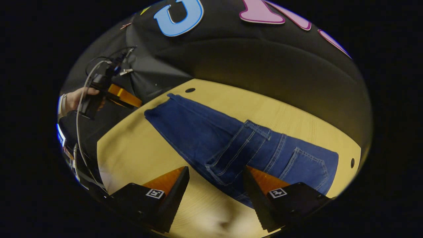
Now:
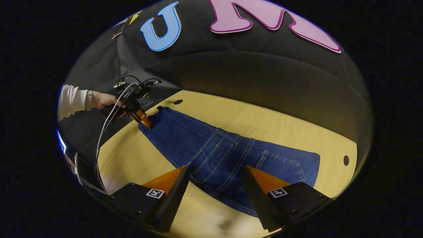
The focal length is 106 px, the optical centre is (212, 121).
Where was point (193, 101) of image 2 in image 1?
[207, 90]
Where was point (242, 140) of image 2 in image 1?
[274, 135]
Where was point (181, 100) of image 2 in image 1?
[194, 89]
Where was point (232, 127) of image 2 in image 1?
[254, 120]
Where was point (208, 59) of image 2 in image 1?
[231, 46]
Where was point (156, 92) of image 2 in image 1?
[166, 80]
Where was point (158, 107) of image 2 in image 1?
[169, 95]
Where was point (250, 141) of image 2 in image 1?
[282, 137]
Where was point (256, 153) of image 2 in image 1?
[288, 150]
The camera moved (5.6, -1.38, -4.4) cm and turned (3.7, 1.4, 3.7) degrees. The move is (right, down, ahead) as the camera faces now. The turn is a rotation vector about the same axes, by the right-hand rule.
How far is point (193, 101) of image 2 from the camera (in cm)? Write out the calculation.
Match in image 1: (207, 90)
Lens distortion: too large to triangulate
Depth ≈ 53.2 cm
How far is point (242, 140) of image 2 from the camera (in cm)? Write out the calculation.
Match in image 1: (274, 135)
Lens distortion: too large to triangulate
Depth ≈ 23.7 cm
